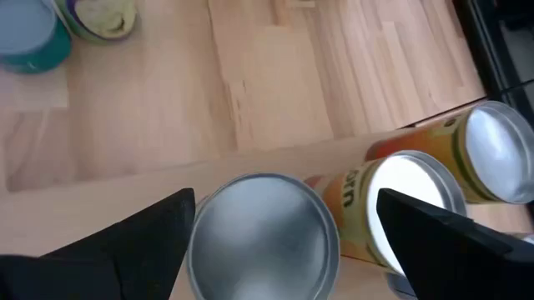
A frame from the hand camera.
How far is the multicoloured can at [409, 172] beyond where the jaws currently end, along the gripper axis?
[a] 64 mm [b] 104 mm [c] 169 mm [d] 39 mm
d
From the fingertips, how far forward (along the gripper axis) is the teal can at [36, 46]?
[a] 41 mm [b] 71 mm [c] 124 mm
c
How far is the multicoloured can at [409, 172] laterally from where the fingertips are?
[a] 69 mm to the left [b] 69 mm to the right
b
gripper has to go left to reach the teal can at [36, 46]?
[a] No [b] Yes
b
